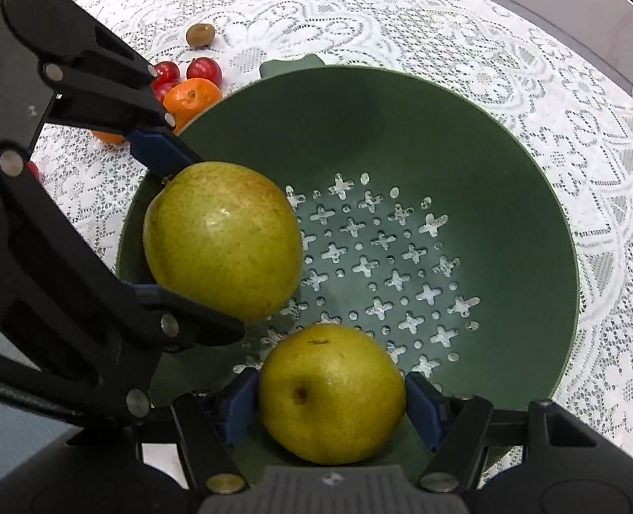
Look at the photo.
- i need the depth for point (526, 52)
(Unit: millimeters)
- 297 mm
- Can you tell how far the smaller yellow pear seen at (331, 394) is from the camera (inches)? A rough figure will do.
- 4 in
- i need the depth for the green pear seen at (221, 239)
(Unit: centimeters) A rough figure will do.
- 12 cm
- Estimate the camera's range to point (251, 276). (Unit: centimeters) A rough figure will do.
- 13 cm
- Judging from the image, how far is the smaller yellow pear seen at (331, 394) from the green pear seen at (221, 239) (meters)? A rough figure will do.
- 0.06 m
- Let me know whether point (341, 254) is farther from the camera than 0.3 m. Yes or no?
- no
